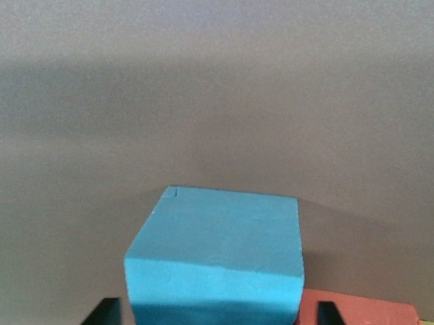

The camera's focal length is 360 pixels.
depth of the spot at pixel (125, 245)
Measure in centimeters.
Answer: Somewhere near 19.3 centimeters.
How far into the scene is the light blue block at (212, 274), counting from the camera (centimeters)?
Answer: Depth: 11.9 centimeters.
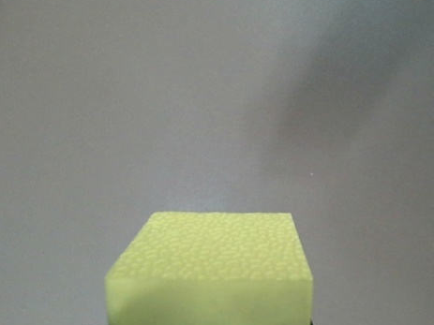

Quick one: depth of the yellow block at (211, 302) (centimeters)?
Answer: Close to 10.2 centimeters.
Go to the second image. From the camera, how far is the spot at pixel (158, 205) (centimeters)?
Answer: 37.4 centimeters, roughly.
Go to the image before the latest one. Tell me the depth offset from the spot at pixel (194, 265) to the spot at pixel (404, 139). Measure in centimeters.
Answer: Roughly 3.0 centimeters farther from the camera.
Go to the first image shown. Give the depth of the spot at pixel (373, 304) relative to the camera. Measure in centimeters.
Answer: The spot at pixel (373, 304) sits about 17.7 centimeters away.
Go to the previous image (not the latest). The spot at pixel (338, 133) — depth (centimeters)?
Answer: 15.2 centimeters from the camera.
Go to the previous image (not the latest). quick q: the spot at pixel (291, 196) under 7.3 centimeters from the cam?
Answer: nope
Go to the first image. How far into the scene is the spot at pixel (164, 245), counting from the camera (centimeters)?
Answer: That's 12.8 centimeters.
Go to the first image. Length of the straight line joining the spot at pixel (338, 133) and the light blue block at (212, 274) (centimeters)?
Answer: It's about 8.0 centimeters.
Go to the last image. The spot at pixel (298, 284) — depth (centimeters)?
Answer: The depth is 10.0 centimeters.
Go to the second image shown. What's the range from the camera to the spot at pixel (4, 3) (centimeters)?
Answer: Approximately 37.1 centimeters.
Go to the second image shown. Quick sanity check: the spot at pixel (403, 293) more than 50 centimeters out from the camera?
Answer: nope
